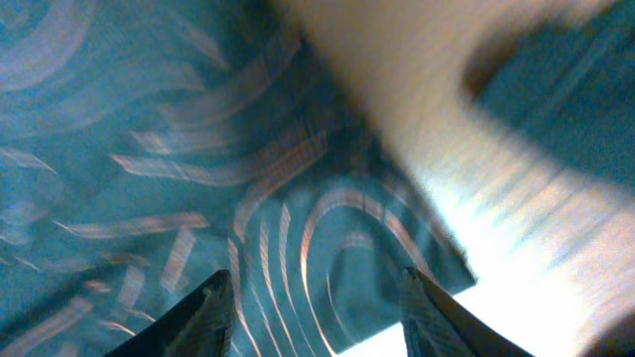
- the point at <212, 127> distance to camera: 0.13m
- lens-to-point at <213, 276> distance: 0.09m
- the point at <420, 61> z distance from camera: 0.12m
